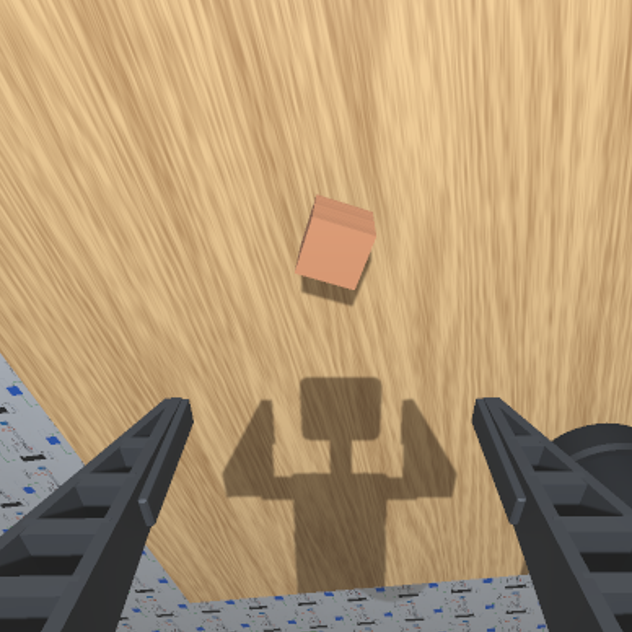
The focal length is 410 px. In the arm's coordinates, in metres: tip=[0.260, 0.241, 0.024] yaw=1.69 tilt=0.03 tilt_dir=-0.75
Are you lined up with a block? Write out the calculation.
Block: at (336, 243)
Where the gripper would land: (337, 260)
Error right in the picture: about -0.001 m
Error up in the picture: about 0.009 m
Picture right, in the arm's axes = (cos(yaw), sin(yaw)) = (cos(1.69), sin(1.69)) = (-0.119, 0.993)
Picture up, in the arm's axes = (-sin(yaw), cos(yaw)) = (-0.993, -0.119)
Move = error right * picture right + error up * picture up = -0.001 * (-0.119, 0.993) + 0.009 * (-0.993, -0.119) = (-0.009, -0.002) m
New position = tip + move = (0.260, 0.241) + (-0.009, -0.002) = (0.251, 0.239) m
Length of the move = sqrt((-0.009)^2 + (-0.002)^2) = 0.009 m
Lined up (within 0.02 m)? 0.009 < 0.02, so yes
